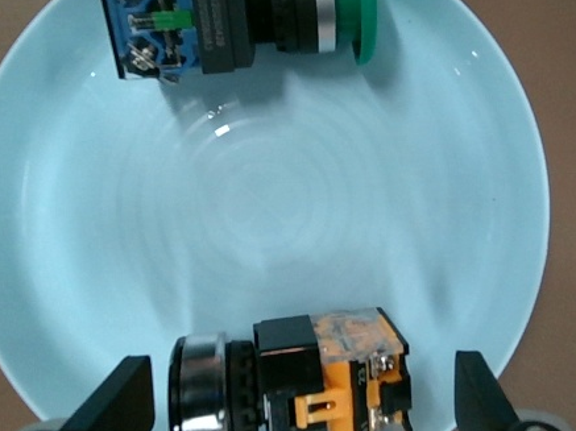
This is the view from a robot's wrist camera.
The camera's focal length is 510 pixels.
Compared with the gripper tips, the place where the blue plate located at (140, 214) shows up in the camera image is higher.
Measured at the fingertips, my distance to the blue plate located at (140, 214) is 3.0 in.
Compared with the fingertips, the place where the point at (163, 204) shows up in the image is higher.
